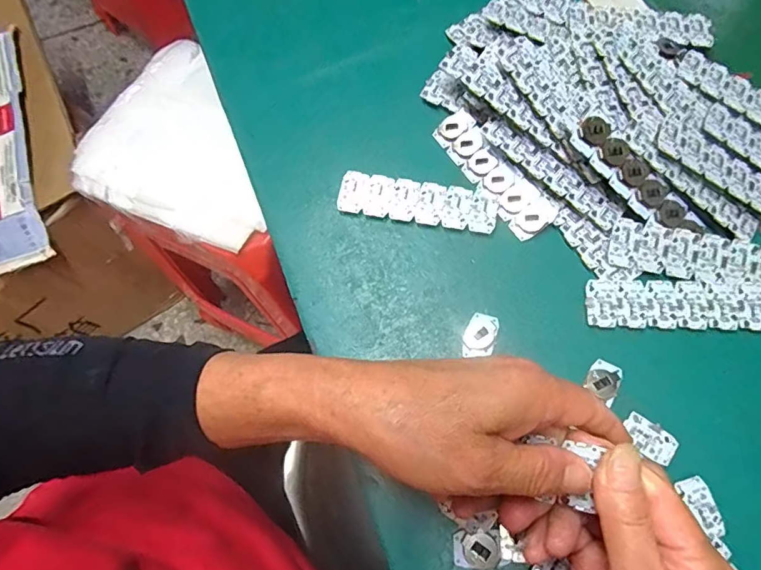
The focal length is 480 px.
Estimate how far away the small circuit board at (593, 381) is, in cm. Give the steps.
Edges: (615, 365), (600, 398)
Physical size ≈ 2.1 cm
Size in pixels = √((615 − 600)² + (398 − 365)²) = 36 px
Depth = focal length × physical size ÷ size in pixels = 480 × 2.1 ÷ 36 = 28.0 cm
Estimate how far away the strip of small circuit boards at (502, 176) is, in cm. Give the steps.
Edges: (442, 121), (543, 229)
Physical size ≈ 10.2 cm
Size in pixels = √((543 − 442)² + (229 − 121)²) = 148 px
Depth = focal length × physical size ÷ size in pixels = 480 × 10.2 ÷ 148 = 33.1 cm
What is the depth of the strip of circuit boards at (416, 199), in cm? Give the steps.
Edges: (339, 191), (497, 214)
Physical size ≈ 10.9 cm
Size in pixels = √((497 − 339)² + (214 − 191)²) = 160 px
Depth = focal length × physical size ÷ size in pixels = 480 × 10.9 ÷ 160 = 32.7 cm
